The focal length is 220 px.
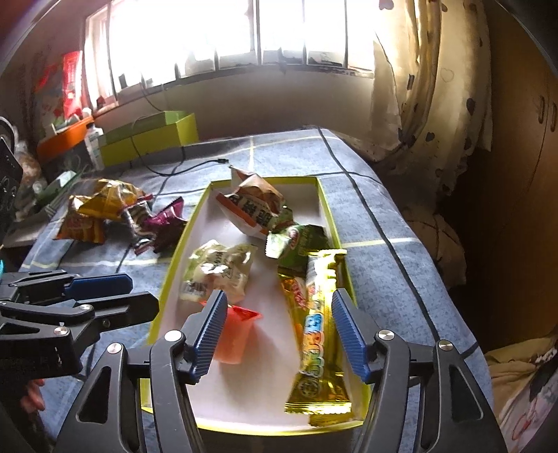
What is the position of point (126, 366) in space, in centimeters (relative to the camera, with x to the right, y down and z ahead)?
(-5.7, 4.9, 5.5)

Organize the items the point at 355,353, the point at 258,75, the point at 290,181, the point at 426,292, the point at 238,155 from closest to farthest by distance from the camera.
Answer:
1. the point at 355,353
2. the point at 426,292
3. the point at 290,181
4. the point at 238,155
5. the point at 258,75

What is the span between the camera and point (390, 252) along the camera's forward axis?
0.219m

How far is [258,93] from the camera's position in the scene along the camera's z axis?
560 millimetres

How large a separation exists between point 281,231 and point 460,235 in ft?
2.426

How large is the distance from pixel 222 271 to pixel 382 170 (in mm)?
669

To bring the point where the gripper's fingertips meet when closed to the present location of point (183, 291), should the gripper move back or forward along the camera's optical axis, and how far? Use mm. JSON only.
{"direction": "forward", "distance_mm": 48}

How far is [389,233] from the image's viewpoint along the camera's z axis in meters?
0.242

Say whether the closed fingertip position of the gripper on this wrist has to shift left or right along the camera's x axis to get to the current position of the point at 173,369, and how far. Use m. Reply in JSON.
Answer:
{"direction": "left", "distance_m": 0.036}

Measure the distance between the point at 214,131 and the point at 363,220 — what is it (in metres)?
0.580

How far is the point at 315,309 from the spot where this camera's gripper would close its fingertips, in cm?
2.5

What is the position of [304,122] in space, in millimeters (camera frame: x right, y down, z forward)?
(84, -368, 619)

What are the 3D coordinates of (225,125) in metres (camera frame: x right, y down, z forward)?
(-0.172, -0.361, 0.615)

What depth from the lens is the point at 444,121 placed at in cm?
49.2

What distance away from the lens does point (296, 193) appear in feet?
0.956

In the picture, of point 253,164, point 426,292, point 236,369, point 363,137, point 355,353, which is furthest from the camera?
point 363,137

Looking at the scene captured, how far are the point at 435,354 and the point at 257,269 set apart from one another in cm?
17.6

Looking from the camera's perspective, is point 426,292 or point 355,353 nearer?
point 355,353

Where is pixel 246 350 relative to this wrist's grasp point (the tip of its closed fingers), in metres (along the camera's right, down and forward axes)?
(-0.027, 0.054, 0.025)

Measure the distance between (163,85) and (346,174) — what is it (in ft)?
2.205

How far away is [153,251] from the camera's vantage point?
0.756 ft

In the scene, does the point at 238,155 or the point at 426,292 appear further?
the point at 238,155

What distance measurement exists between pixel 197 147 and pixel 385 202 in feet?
1.397

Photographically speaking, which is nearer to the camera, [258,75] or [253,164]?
[253,164]

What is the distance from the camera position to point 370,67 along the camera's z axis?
0.506 m

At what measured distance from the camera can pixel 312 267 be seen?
164mm

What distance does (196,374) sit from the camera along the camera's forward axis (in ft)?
0.206
